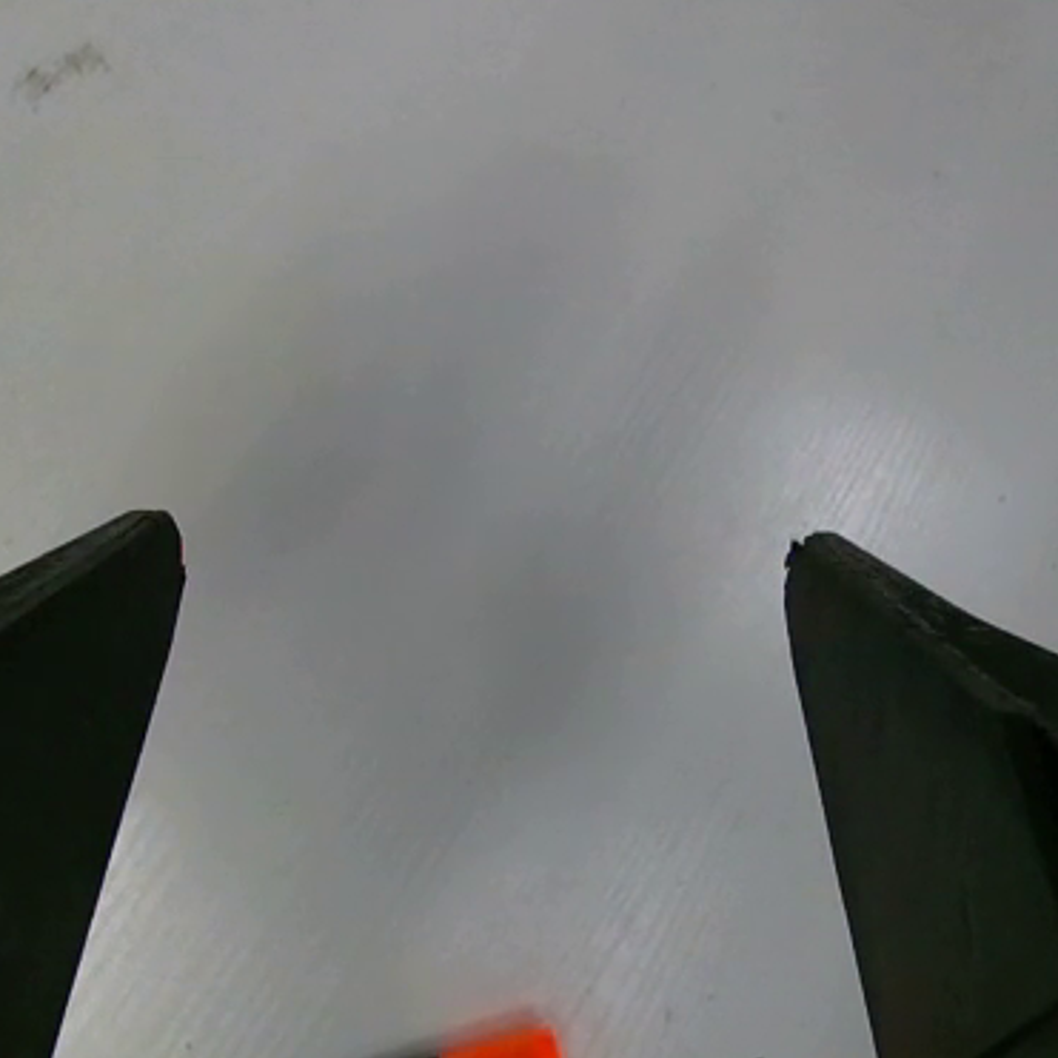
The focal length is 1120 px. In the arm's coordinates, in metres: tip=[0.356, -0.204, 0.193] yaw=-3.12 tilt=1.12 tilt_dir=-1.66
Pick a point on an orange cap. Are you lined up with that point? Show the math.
Orange cap: at (511, 1053)
Spot straight below the gripper: (354, 614)
Gap right in the image ≈ 0.046 m
Gap up in the image ≈ -0.117 m
Image right, in the arm's axes = (cos(yaw), sin(yaw)) = (cos(-3.12), sin(-3.12)) = (-1.000, -0.022)
Image up, in the arm's axes = (-sin(yaw), cos(yaw)) = (0.022, -1.000)
Move = gap right * image right + gap up * image up = 0.046 * (-1.000, -0.022) + (-0.117) * (0.022, -1.000) = (-0.049, 0.116) m
New position = tip + move = (0.356, -0.204) + (-0.049, 0.116) = (0.307, -0.088) m
Distance to move = sqrt((-0.049)^2 + 0.116^2) = 0.126 m
Lined up (within 0.02 m)? 0.126 >= 0.02, so no
